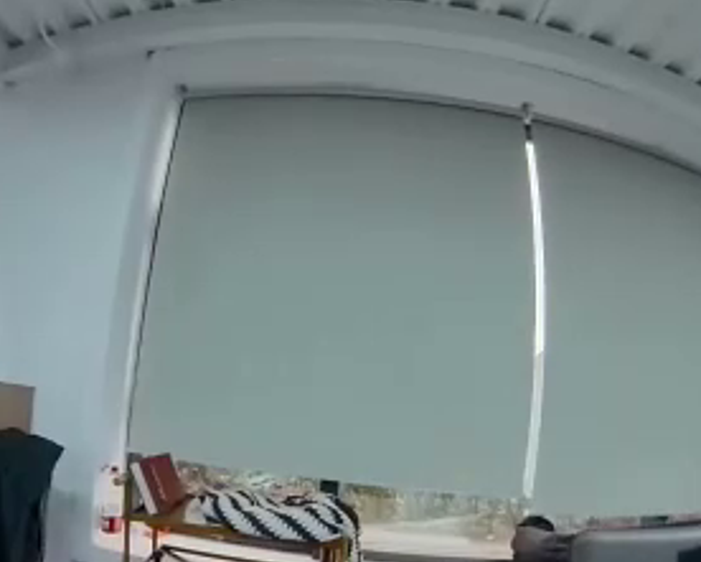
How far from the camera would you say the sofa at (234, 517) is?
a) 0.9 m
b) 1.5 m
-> a) 0.9 m
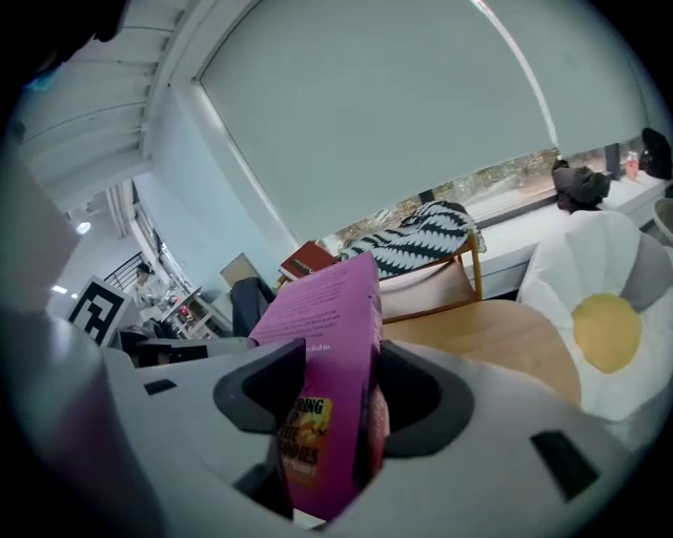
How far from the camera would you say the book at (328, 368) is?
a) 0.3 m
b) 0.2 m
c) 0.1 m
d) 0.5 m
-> c) 0.1 m
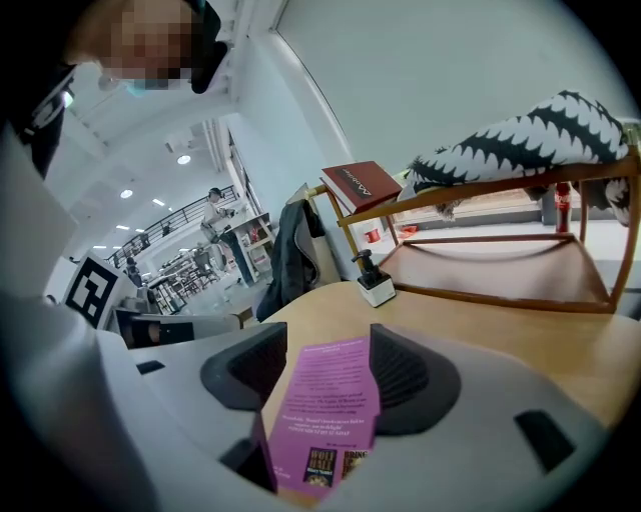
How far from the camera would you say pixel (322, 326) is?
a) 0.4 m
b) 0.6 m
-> a) 0.4 m
